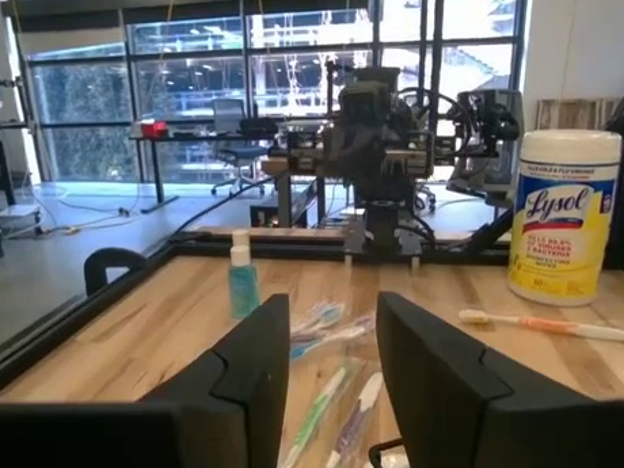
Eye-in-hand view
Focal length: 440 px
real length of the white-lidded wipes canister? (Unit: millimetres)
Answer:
about 212 millimeters
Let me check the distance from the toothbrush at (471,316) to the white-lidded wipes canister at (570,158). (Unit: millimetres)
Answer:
about 217 millimeters
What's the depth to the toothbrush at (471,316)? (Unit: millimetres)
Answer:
about 519 millimeters
